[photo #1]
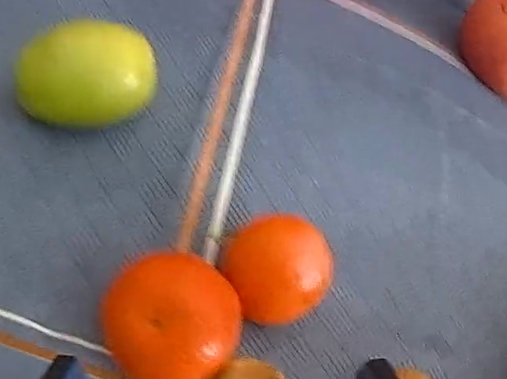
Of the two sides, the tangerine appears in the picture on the left.
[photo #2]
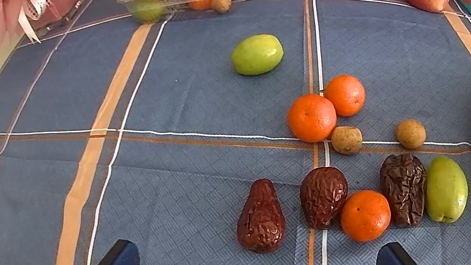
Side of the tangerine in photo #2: right.
